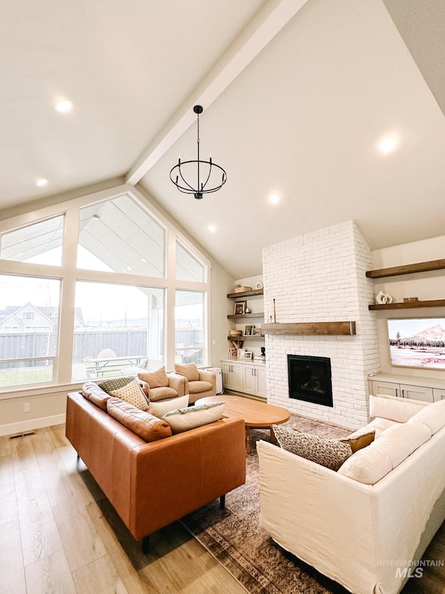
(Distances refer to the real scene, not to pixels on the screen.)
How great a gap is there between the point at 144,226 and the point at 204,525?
530cm

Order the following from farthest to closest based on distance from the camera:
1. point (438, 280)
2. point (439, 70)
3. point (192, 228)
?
point (192, 228) > point (438, 280) > point (439, 70)

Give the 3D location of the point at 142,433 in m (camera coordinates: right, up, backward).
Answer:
(-0.55, -0.93, -1.95)

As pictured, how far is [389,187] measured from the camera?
3756mm

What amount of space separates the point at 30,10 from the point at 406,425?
3804 millimetres

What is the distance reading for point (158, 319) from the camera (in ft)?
19.6

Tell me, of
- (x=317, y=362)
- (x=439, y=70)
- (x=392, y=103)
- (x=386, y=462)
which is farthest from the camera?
(x=317, y=362)

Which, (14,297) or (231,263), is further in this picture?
(231,263)

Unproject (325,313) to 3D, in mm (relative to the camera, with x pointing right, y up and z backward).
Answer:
(1674, -259, -4621)

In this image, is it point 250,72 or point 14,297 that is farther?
point 14,297

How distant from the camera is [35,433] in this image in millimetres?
4043

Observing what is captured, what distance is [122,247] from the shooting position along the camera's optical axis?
5727 millimetres

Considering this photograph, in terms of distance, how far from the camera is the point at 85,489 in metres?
2.62

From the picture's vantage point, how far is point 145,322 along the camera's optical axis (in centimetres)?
578

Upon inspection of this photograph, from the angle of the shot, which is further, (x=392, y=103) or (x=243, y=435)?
(x=392, y=103)

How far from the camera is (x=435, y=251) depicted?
13.3ft

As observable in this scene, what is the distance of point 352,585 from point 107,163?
5385 mm

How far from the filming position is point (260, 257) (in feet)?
19.9

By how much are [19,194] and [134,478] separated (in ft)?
14.1

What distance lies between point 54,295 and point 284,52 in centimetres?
461

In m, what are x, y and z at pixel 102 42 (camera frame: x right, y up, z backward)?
(-1.02, 2.17, -2.43)

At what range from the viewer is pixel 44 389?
14.2ft

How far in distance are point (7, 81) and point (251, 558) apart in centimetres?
400
